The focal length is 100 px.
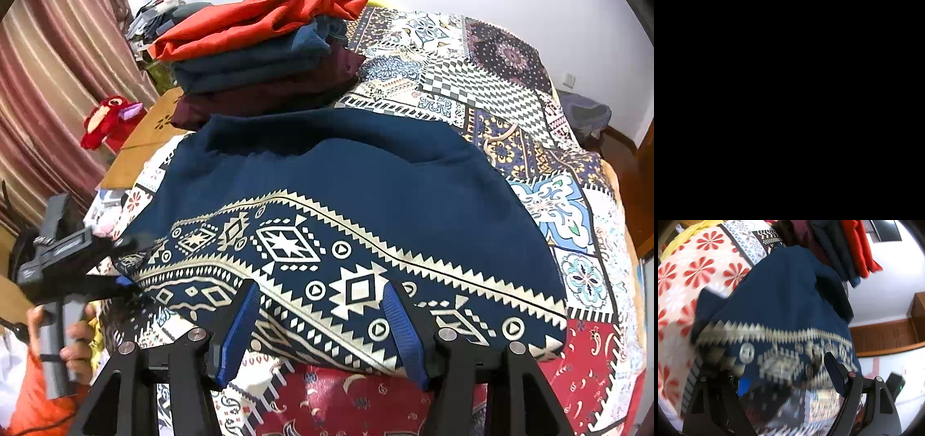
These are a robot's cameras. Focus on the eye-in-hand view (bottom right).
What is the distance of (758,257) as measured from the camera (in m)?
0.117

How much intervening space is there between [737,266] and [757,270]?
0.089 ft

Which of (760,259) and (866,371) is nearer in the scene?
(760,259)

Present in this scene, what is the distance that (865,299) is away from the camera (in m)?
1.521

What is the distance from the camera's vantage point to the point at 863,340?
73.98 inches

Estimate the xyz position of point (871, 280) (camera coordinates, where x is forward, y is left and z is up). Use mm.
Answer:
(1154, -1288, 775)

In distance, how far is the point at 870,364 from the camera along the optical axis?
106.3 centimetres

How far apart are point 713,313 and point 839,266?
0.945ft

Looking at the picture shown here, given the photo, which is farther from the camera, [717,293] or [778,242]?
[778,242]

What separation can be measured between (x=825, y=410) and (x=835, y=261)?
0.326m

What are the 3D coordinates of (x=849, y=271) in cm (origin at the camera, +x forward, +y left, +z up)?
(21.7, -15.8, 15.7)

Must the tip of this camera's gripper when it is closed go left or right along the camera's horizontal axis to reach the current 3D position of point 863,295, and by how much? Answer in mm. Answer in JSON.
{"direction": "right", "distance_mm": 1302}

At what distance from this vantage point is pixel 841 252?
0.575ft

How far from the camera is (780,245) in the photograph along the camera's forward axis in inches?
6.20

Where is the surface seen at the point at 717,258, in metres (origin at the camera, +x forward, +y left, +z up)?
(0.075, 0.088, 0.082)

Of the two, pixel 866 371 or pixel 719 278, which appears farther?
pixel 866 371

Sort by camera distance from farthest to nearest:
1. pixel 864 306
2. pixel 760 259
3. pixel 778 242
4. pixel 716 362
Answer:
pixel 864 306
pixel 778 242
pixel 760 259
pixel 716 362

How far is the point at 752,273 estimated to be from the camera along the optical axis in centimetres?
10.1

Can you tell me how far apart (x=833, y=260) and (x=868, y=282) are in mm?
1638

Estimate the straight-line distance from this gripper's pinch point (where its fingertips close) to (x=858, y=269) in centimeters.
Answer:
26.9

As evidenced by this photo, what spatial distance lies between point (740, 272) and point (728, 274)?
1.7cm

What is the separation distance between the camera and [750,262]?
4.33 inches

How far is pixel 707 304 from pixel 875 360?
5.453 ft

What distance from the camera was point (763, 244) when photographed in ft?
0.401

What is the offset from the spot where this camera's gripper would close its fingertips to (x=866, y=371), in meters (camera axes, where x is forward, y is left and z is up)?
(0.924, -1.037, -0.573)

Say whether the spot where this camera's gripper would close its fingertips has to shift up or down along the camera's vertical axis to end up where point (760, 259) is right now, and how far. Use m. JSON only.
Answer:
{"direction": "up", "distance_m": 0.135}

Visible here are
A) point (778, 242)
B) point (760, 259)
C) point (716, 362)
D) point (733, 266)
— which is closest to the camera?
point (716, 362)
